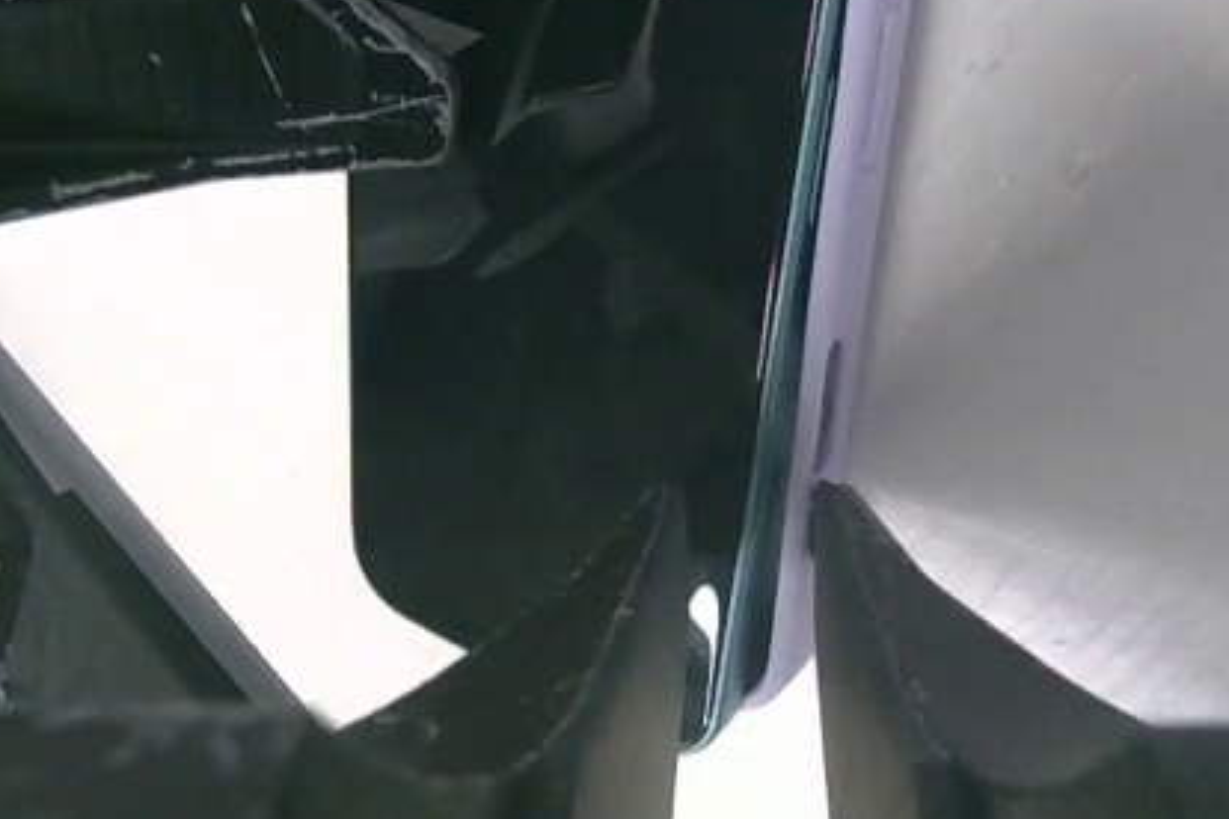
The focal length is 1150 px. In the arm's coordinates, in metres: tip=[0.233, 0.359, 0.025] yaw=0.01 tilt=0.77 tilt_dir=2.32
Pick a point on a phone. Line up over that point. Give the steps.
Phone: pixel (615, 301)
Where the gripper would land: (749, 493)
Offset right in the picture ~ -0.021 m
Offset up in the picture ~ 0.023 m
Picture right, in the arm's axes = (cos(yaw), sin(yaw)) = (cos(0.01), sin(0.01)) = (1.000, 0.010)
Picture up, in the arm's axes = (-sin(yaw), cos(yaw)) = (-0.010, 1.000)
Move = offset right * picture right + offset up * picture up = -0.021 * (1.000, 0.010) + 0.023 * (-0.010, 1.000) = (-0.021, 0.023) m
Goal = tip + move = (0.233, 0.359) + (-0.021, 0.023) = (0.212, 0.382) m
Distance to move = sqrt((-0.021)**2 + 0.023**2) = 0.031 m
Lined up before moving (within 0.02 m)? 0.031 >= 0.02, so no
